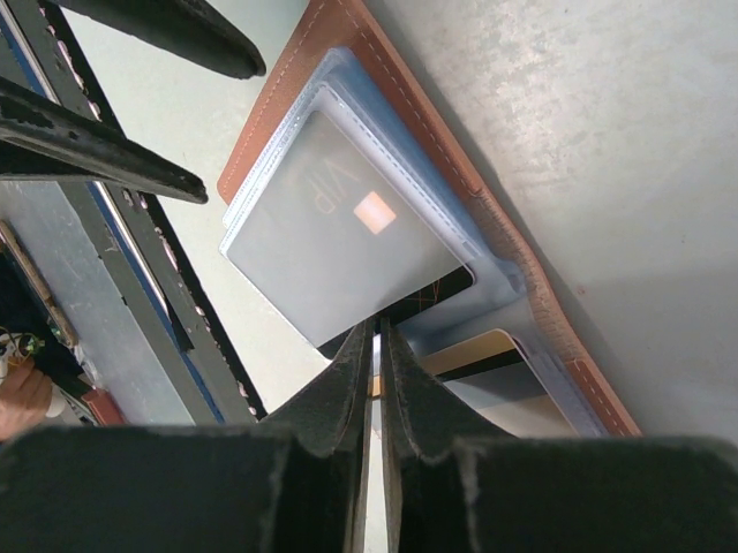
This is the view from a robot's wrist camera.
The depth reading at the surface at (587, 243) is 100 millimeters.
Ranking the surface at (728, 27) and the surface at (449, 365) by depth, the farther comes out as the surface at (449, 365).
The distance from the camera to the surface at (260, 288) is 177 millimeters.
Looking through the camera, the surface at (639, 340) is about 102 millimeters away.
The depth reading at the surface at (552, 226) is 104 millimeters.
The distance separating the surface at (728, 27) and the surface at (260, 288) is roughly 146 millimeters.
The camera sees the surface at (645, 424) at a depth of 111 millimeters.
